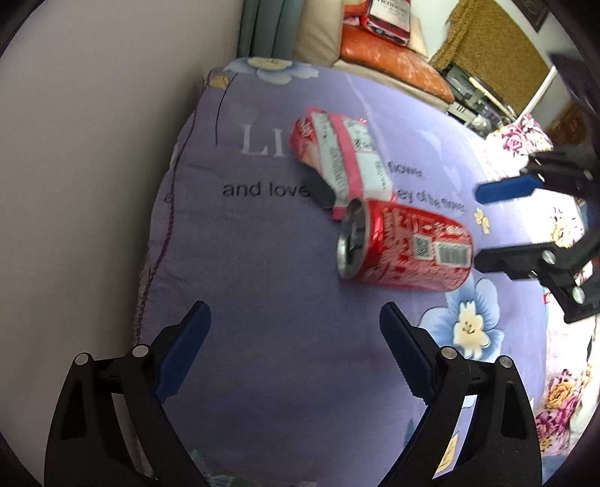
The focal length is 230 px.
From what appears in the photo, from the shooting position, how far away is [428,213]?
0.137 meters

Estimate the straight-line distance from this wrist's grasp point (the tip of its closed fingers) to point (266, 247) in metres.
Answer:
0.046

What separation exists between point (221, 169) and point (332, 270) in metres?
0.117

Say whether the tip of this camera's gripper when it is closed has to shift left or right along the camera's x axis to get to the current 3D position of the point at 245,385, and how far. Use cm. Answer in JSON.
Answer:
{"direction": "left", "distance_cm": 2.9}

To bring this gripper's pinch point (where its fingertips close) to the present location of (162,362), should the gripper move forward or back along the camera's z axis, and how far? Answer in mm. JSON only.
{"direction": "back", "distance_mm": 69}

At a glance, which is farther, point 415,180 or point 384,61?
point 384,61

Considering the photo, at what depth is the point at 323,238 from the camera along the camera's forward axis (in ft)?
0.553

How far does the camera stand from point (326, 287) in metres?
0.155

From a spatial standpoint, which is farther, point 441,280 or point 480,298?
point 480,298

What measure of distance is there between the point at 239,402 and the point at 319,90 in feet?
1.085

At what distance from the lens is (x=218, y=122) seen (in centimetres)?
19.1

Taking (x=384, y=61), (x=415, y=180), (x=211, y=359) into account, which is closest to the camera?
(x=211, y=359)

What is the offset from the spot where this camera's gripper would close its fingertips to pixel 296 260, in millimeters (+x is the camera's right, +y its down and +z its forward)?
(2, -23, 28)

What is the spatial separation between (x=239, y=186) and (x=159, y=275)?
3.49 inches

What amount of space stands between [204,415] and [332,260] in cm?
13.7

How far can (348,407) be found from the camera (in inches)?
4.90

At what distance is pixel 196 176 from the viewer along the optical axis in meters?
0.166

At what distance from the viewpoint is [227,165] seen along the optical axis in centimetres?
17.6

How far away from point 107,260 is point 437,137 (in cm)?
42.3

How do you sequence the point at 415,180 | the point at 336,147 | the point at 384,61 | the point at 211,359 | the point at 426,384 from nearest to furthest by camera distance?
1. the point at 426,384
2. the point at 211,359
3. the point at 336,147
4. the point at 415,180
5. the point at 384,61

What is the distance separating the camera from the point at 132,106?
0.430 feet

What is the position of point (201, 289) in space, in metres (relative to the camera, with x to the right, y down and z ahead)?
(-0.059, 0.028, 0.137)

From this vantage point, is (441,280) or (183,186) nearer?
(441,280)

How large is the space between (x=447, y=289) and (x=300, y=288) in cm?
11.0

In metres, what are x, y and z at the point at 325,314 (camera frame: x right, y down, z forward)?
(0.021, 0.047, 0.148)

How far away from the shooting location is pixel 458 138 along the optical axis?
303mm

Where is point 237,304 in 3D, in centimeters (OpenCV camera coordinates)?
(-3.5, 3.8, 13.8)
